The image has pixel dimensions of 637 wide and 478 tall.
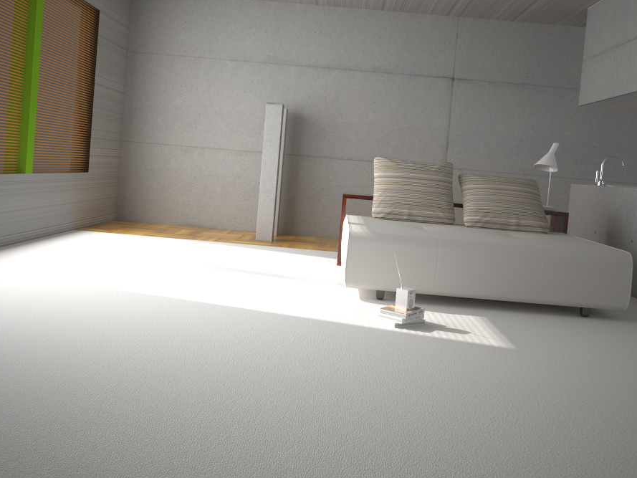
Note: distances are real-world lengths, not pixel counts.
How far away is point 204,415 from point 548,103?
7378mm

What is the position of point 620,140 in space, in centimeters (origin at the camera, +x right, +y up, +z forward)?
(411, 134, 845)

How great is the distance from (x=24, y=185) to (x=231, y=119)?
10.3 ft

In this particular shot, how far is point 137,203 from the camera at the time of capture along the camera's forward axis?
8.76 meters

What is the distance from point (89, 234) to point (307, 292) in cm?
335

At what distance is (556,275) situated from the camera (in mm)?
4684

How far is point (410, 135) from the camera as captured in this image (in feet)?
28.0

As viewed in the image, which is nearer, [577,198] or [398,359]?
[398,359]

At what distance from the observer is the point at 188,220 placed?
8.76m

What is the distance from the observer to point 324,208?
8.68 m

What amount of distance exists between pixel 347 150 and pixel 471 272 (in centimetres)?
420

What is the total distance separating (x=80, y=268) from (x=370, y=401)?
324cm

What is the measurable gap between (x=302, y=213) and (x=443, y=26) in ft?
10.5

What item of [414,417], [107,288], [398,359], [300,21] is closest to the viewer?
[414,417]

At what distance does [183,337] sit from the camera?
3.46 m

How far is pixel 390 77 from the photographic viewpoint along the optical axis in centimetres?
845

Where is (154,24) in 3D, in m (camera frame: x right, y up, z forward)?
(-2.23, 2.92, 8.47)

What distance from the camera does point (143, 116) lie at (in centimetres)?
862

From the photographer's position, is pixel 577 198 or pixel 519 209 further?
pixel 577 198

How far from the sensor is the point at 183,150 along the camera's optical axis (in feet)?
28.4

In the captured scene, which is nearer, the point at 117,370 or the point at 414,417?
the point at 414,417

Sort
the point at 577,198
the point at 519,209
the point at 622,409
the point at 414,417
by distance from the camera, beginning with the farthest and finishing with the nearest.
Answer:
the point at 577,198
the point at 519,209
the point at 622,409
the point at 414,417

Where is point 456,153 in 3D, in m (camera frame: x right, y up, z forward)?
(1.88, 1.16, 8.54)
